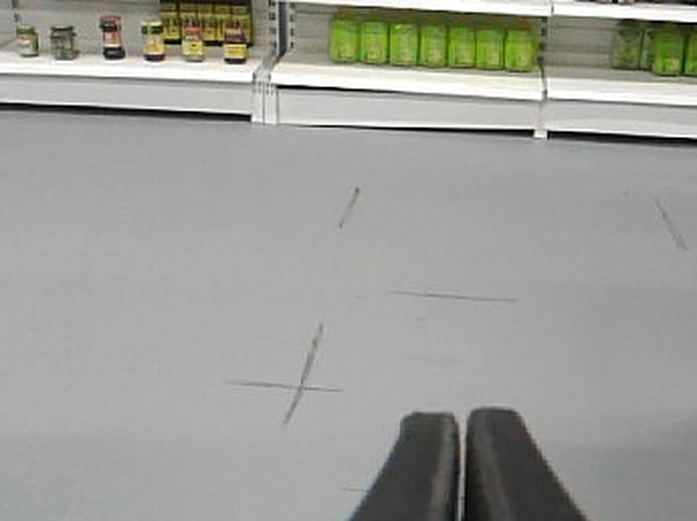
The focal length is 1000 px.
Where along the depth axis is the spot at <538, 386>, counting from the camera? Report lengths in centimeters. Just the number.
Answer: 182.3
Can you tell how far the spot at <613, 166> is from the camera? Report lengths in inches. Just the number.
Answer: 114.6
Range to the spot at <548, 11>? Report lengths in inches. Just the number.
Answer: 119.7
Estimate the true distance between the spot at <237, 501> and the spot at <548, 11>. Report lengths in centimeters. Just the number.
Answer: 199.3
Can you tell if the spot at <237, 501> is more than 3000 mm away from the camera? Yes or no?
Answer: no
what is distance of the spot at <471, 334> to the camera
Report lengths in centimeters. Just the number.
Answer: 213.9
